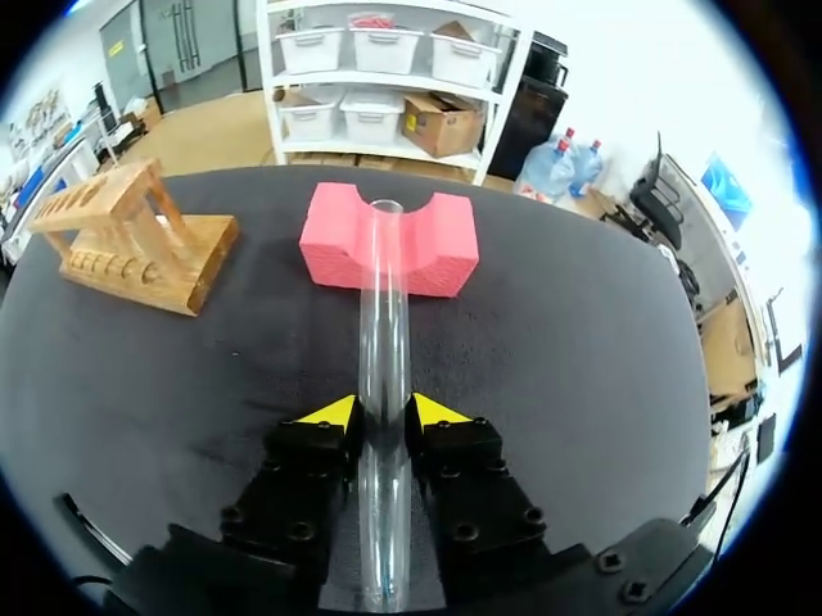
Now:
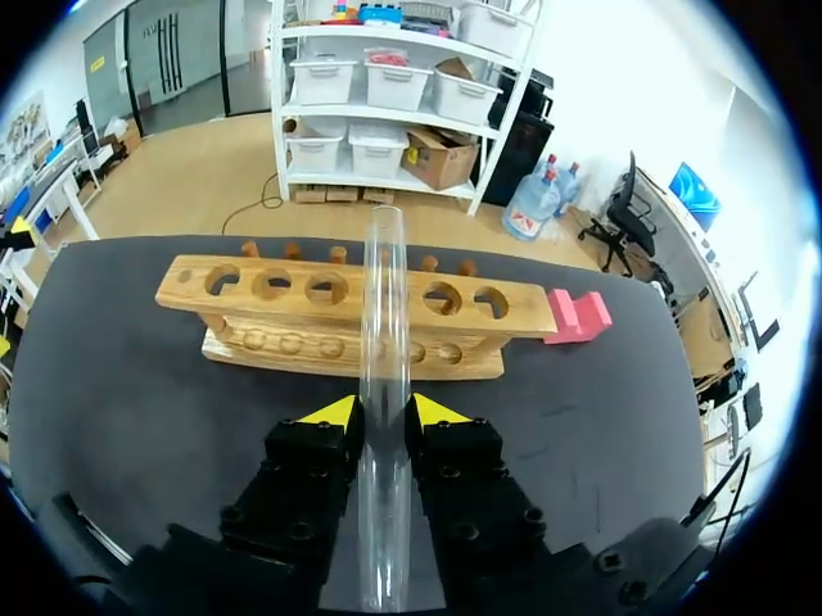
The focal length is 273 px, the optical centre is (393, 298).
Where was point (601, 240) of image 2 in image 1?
[624, 227]
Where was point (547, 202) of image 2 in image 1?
[559, 174]
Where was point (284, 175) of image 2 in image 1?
[279, 143]
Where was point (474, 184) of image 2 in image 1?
[480, 153]
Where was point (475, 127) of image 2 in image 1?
[474, 90]
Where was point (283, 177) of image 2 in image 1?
[278, 146]
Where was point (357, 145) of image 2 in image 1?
[349, 111]
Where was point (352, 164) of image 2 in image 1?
[346, 131]
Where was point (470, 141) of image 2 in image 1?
[471, 106]
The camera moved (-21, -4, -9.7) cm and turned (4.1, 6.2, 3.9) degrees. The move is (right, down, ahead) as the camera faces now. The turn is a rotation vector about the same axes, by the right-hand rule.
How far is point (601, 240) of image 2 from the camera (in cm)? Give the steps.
Same point in image 1: (624, 227)
Lens distortion: too large to triangulate
Depth by eye ~ 175.8 cm
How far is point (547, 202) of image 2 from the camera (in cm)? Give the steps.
Same point in image 1: (559, 174)
Lens distortion: too large to triangulate
Depth by eye ~ 127.8 cm
